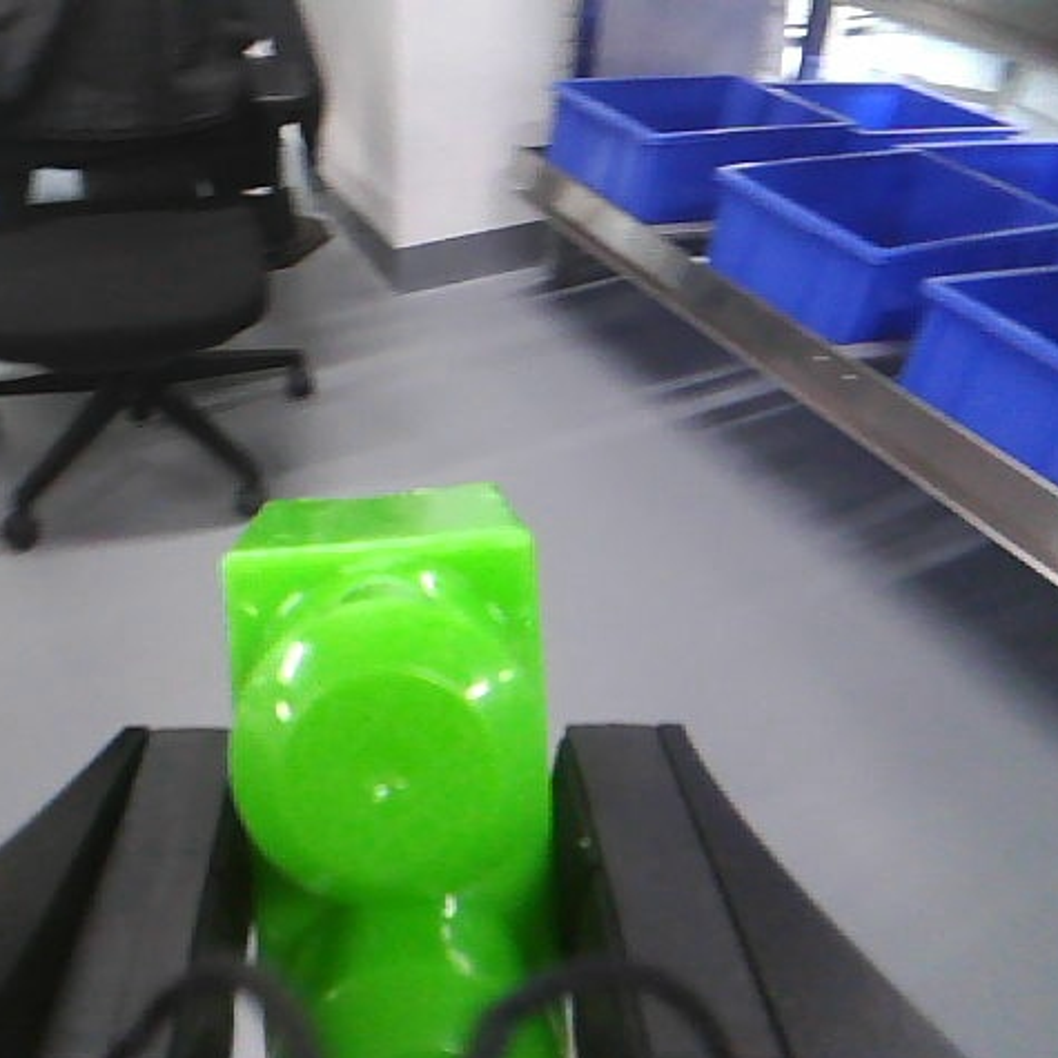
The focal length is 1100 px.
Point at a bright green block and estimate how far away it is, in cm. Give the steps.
Position in the image: (381, 613)
Edges: (232, 785), (546, 773)
Size in the image = √((546 − 232)² + (785 − 773)²) = 314 px
Actual size ≈ 2.8 cm
Depth = focal length × actual size / size in the image = 1100 × 2.8 / 314 = 9.8 cm
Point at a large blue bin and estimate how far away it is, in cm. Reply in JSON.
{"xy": [1016, 355], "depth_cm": 134.8}
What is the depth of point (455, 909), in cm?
9.8
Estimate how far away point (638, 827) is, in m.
0.09
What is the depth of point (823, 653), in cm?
161.5
